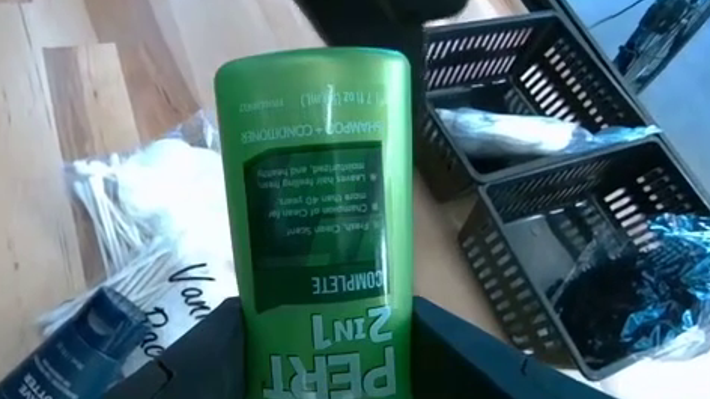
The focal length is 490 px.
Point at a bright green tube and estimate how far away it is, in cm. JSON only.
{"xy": [313, 103], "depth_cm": 7.9}
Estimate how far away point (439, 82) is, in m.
0.35
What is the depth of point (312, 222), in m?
0.08
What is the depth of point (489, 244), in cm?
26.9
